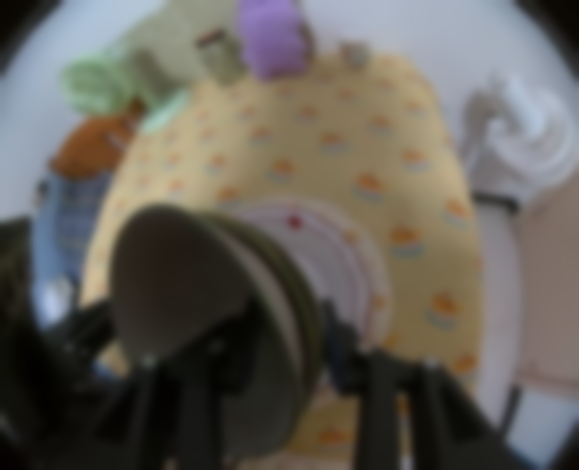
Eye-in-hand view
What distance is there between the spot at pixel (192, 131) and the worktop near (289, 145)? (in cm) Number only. 22.4
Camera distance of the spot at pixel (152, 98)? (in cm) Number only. 40.0
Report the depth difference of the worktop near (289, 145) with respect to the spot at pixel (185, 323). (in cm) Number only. 15.9
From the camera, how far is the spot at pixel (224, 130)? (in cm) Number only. 34.5
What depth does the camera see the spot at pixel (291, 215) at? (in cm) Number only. 20.4
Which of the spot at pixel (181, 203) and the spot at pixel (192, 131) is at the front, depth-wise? spot at pixel (181, 203)
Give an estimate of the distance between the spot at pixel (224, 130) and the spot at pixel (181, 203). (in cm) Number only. 15.1
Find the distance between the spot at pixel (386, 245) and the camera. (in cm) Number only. 22.3
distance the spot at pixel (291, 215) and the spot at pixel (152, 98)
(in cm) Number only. 53.8
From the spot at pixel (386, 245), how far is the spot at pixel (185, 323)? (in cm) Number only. 20.4
